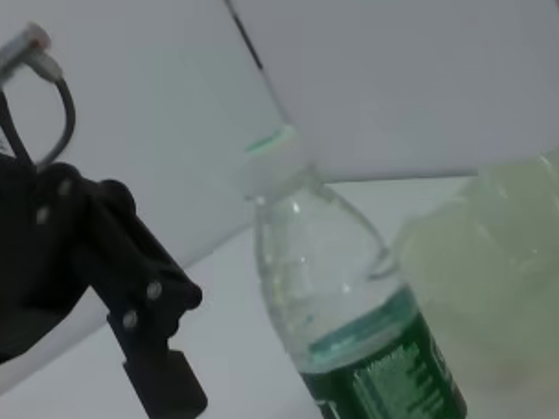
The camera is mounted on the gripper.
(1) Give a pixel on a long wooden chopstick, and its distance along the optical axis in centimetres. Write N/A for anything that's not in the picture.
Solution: N/A
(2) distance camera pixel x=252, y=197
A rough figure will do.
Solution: 46 centimetres
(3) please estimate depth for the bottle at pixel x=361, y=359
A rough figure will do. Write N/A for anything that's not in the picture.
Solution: 46 centimetres
